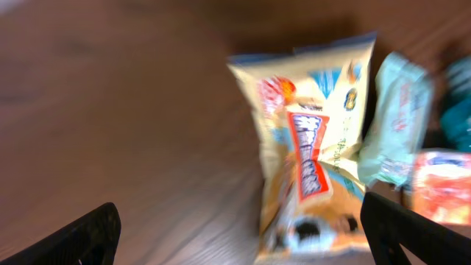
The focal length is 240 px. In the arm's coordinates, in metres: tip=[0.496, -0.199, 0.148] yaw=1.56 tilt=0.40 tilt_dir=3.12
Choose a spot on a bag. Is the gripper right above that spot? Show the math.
Bag: pixel (309, 155)
Spot straight below the gripper: (233, 158)
Gap right in the picture ≈ 0.074 m
Gap up in the picture ≈ 0.007 m
Picture right, in the arm's axes = (cos(yaw), sin(yaw)) = (cos(1.56), sin(1.56)) = (0.011, 1.000)
Picture up, in the arm's axes = (-sin(yaw), cos(yaw)) = (-1.000, 0.011)
Move = gap right × picture right + gap up × picture up = 0.074 × (0.011, 1.000) + 0.007 × (-1.000, 0.011) = (-0.006, 0.074) m
Goal = tip + move = (0.496, -0.199) + (-0.006, 0.074) = (0.490, -0.125) m
Length of the move = √((-0.006)² + 0.074²) = 0.074 m
Lined up (within 0.02 m)? 0.074 ≥ 0.02, so no
